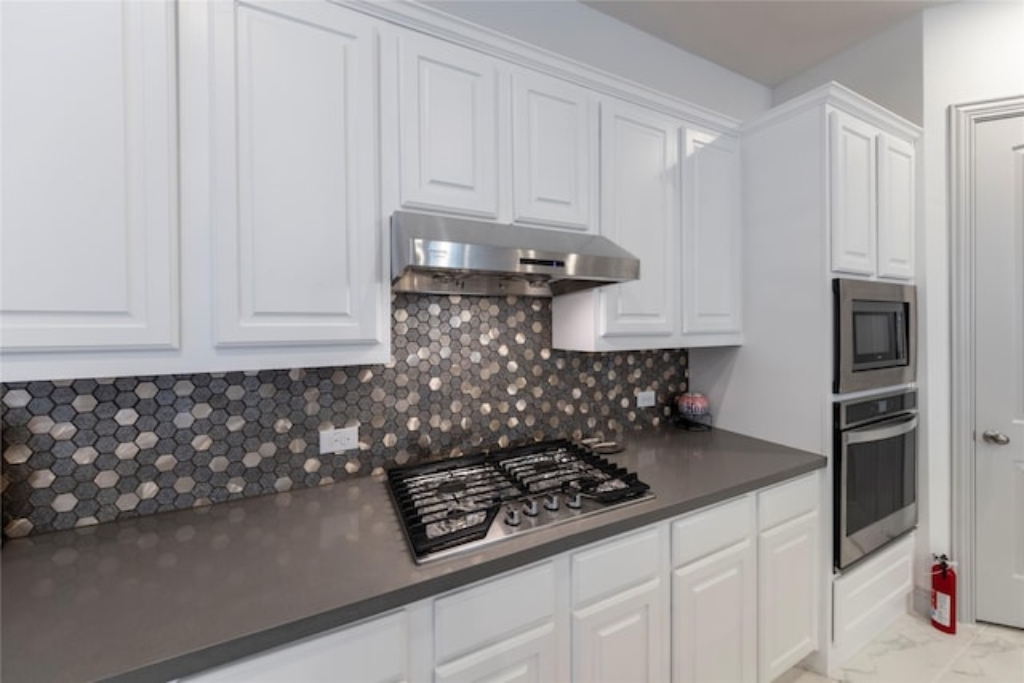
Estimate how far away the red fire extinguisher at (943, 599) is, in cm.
210.2
